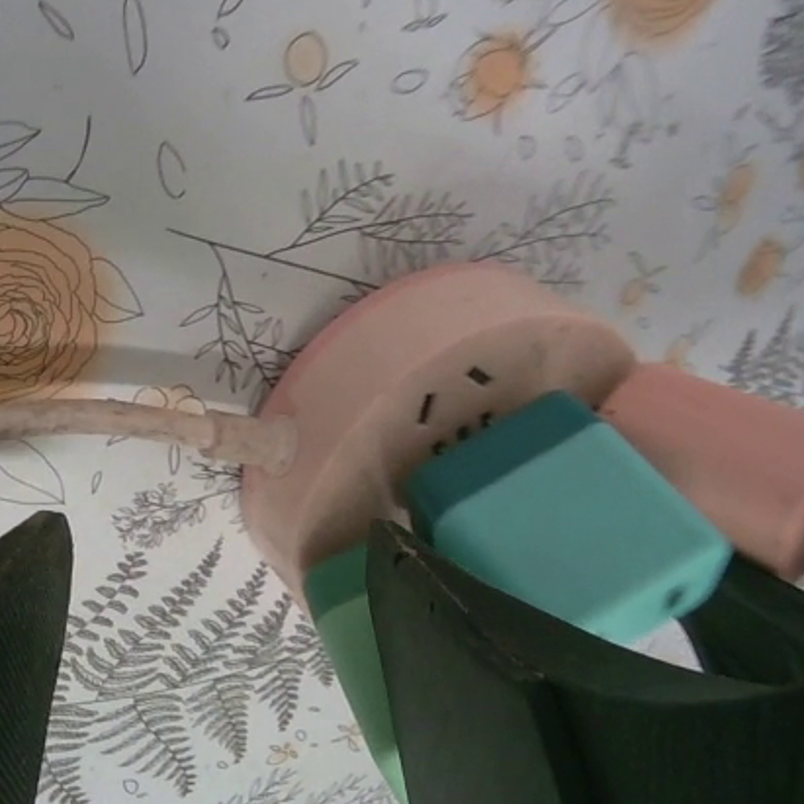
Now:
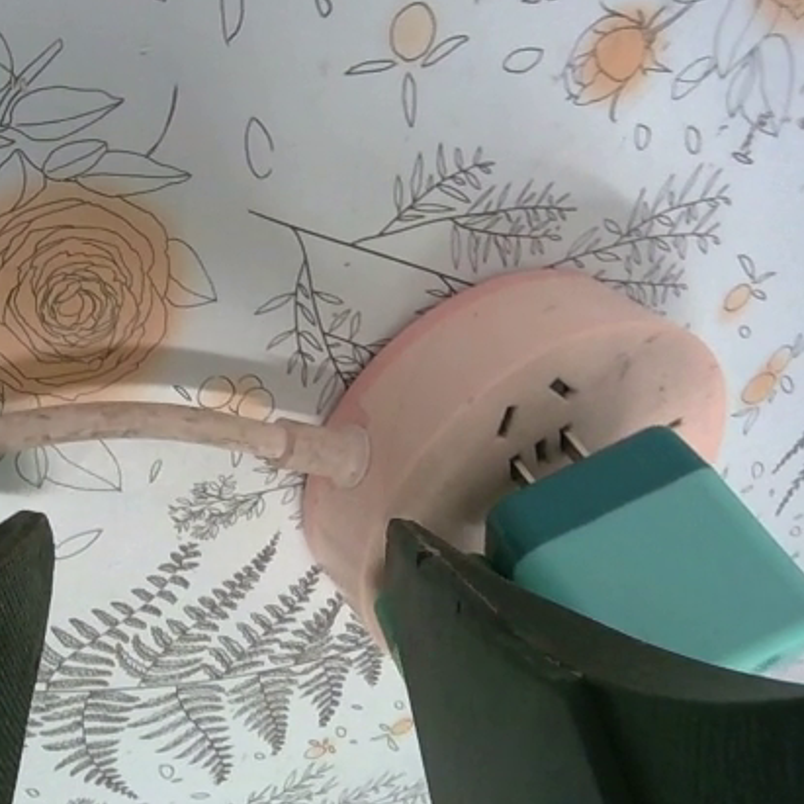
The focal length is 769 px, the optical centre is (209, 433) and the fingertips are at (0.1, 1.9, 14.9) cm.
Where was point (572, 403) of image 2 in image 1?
[490, 391]
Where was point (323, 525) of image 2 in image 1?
[260, 519]
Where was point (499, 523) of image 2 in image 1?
[415, 488]
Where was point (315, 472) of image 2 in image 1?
[246, 462]
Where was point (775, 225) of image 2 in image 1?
[658, 223]
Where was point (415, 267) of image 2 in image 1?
[328, 275]
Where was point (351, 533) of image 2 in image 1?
[280, 519]
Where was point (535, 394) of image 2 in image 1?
[453, 382]
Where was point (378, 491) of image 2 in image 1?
[306, 477]
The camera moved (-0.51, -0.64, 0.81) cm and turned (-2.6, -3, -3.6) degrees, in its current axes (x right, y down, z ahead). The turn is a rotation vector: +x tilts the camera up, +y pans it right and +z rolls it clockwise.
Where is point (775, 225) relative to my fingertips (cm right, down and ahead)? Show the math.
In image 1: (658, 223)
Lens distortion: small
Without the rotation = (658, 223) rotated by (2.6, 3, 3.6) degrees = (734, 209)
Disparity in x = 734 - 775 = -41 px
Pixels from centre = 734 - 209 = 525 px
Depth = (focal length * move right - pixels from centre * move ahead) / disparity = (769 * (-0.51) - 525 * 0.81) / (-41) = (-392.19 - 425.25) / (-41) = -817.44 / (-41) = 19.9 cm
Right of the camera ≈ 14.9 cm
Down from the camera ≈ -5.5 cm
Offset = (right, down, depth) - fingertips = (14.9, -5.5, 19.9) - (0.1, 1.9, 14.9) = (14.8, -7.4, 5.0) cm
Between the fingers? no
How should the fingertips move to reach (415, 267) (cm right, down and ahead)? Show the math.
In image 1: (328, 275)
Lens distortion: small
Without the rotation = (328, 275) rotated by (2.6, 3, 3.6) degrees = (382, 246)
Disparity in x = 382 - 415 = -33 px
Pixels from centre = 382 - 209 = 173 px
Depth = (focal length * move right - pixels from centre * move ahead) / disparity = (769 * (-0.51) - 173 * 0.81) / (-33) = (-392.19 - 140.13) / (-33) = -532.32 / (-33) = 16.1 cm
Right of the camera = (x - centre x) * depth / focal length = (415 - 209) * 16.1 / 769 = 4.3 cm
Down from the camera = (y - centre y) * depth / focal length = (267 - 433) * 16.1 / 769 = -3.5 cm
Offset = (right, down, depth) - fingertips = (4.3, -3.5, 16.1) - (0.1, 1.9, 14.9) = (4.2, -5.4, 1.2) cm
Between the fingers? no
